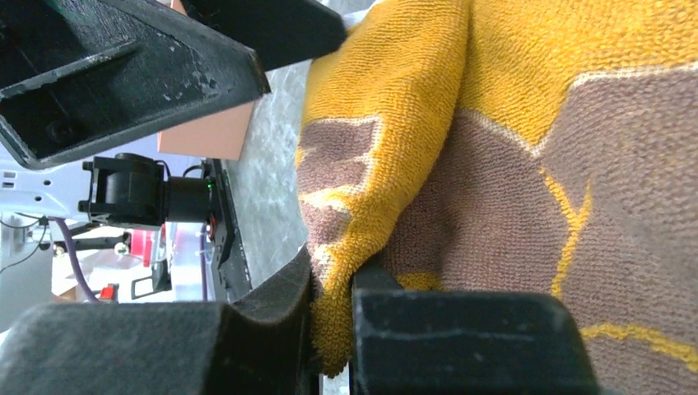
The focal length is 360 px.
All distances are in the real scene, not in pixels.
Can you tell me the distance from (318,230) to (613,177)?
0.259 feet

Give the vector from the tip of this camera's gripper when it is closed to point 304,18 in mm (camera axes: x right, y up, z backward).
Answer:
(-16, 95, -4)

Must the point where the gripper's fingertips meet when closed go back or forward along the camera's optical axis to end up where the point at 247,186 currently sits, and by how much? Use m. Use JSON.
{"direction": "forward", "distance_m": 0.254}

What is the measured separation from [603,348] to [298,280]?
0.09 m

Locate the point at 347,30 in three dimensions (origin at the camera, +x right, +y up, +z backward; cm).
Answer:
(-0.3, 7.1, -15.2)

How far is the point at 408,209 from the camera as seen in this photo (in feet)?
0.42

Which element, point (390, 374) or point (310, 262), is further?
point (310, 262)

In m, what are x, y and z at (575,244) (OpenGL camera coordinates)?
(0.063, -0.014, -0.101)

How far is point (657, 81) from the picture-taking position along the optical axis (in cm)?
8.6

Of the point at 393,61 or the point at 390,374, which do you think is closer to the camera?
the point at 390,374

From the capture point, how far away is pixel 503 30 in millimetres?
114

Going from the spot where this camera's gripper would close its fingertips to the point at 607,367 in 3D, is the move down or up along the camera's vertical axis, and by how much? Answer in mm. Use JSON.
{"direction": "down", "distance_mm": 28}

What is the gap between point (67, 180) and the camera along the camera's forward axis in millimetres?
384

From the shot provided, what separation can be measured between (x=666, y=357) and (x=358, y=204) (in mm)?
85

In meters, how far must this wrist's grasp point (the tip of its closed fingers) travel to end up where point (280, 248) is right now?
0.17

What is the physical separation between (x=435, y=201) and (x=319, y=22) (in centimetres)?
9.1

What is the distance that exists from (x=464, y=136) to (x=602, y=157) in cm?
4.5

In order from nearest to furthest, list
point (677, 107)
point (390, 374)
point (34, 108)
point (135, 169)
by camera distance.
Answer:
point (390, 374)
point (677, 107)
point (34, 108)
point (135, 169)

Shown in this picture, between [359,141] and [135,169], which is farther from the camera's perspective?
[135,169]

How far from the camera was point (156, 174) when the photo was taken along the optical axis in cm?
45.7

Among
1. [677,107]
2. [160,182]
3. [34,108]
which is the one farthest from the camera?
[160,182]

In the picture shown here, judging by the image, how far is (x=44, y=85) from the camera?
0.11 m

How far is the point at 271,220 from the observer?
330 mm

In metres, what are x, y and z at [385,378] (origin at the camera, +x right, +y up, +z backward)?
(0.002, -0.015, -0.029)

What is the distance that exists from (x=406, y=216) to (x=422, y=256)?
0.050ft

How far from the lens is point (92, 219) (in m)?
0.39

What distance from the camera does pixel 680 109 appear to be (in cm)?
8.3
